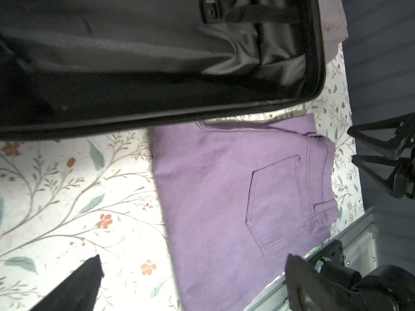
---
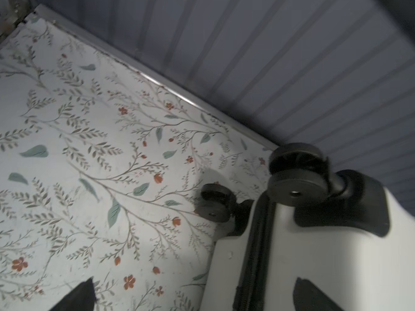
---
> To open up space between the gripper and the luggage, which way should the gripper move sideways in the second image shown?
Left.
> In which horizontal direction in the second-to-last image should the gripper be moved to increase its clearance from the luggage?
Right.
